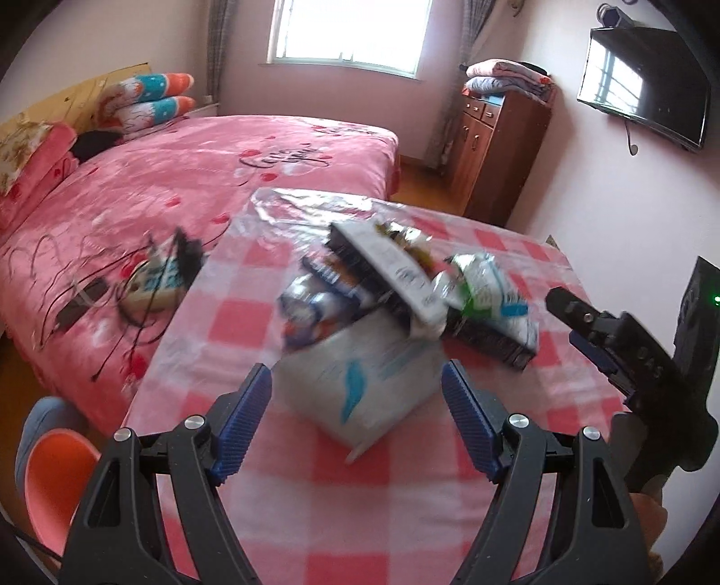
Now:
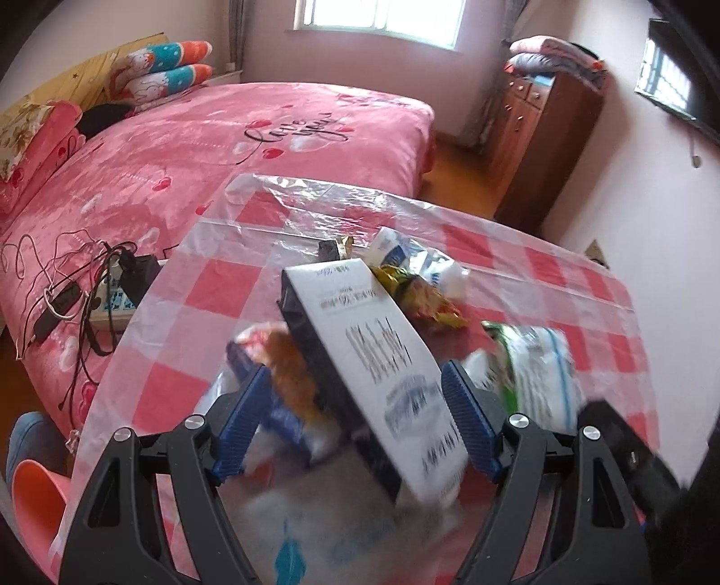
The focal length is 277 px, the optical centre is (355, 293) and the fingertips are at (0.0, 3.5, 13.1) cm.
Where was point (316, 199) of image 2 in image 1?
[321, 203]
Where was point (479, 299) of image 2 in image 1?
[440, 256]
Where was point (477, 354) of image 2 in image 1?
[440, 275]
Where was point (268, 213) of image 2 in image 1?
[290, 212]
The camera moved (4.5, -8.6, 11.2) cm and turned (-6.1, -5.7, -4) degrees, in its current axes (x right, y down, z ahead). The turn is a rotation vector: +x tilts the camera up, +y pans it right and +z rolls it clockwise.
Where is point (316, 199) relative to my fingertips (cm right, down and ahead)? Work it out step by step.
In image 1: (321, 203)
Lens distortion: small
Without the rotation = (321, 203) rotated by (6.1, 5.7, 4) degrees = (356, 168)
Parallax in x = 356 - 316 = 40 px
Pixels from centre = 356 - 355 = 1 px
Depth = (focal length × move right - pixels from centre × move ahead) / parallax = (277 × 4.5 - 1 × 11.2) / 40 = (1246.5 - 11.2) / 40 = 1235.3 / 40 = 30.9 cm
Right of the camera ≈ -4.7 cm
Down from the camera ≈ -11.2 cm
From the fingertips = (right, down, depth) - fingertips = (-4.7, -11.2, 30.9) - (0.0, 3.5, 13.1) = (-4.7, -14.7, 17.8) cm
Between the fingers? no
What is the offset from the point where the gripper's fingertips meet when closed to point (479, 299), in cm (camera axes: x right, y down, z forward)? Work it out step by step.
In image 1: (440, 256)
Lens distortion: small
Without the rotation = (440, 256) rotated by (6.1, 5.7, 4) degrees = (477, 231)
Parallax in y = 231 - 299 = -68 px
Pixels from centre = 231 - 293 = -62 px
Depth = (focal length × move down - pixels from centre × move ahead) / parallax = (277 × (-8.6) - (-62) × 11.2) / (-68) = (-2382.2 - (-694.4)) / (-68) = -1687.8 / (-68) = 24.8 cm
Right of the camera ≈ 12.0 cm
Down from the camera ≈ 0.6 cm
From the fingertips = (right, down, depth) - fingertips = (12.0, 0.6, 24.8) - (0.0, 3.5, 13.1) = (12.0, -2.9, 11.7) cm
Between the fingers? no
